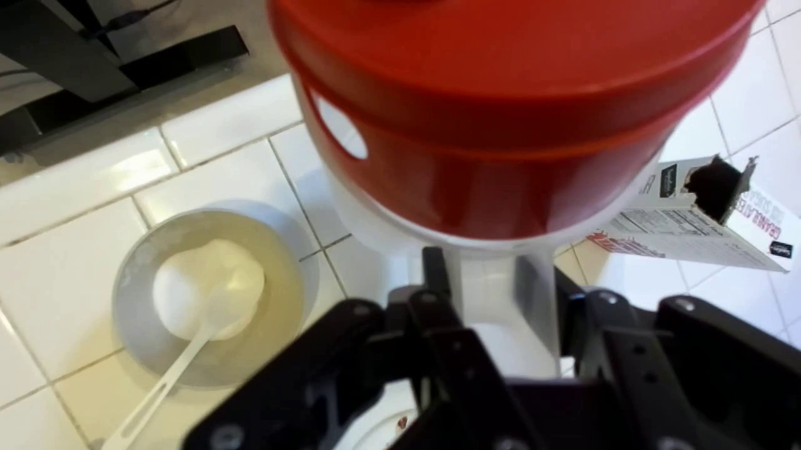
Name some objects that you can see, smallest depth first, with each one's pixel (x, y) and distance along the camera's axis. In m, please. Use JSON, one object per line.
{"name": "granulated sugar carton", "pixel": [706, 210], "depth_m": 0.289}
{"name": "gray bowl", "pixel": [278, 317], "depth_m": 0.349}
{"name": "white plastic spoon", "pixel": [231, 302], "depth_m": 0.352}
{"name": "black metal stand", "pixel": [31, 35], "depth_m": 0.654}

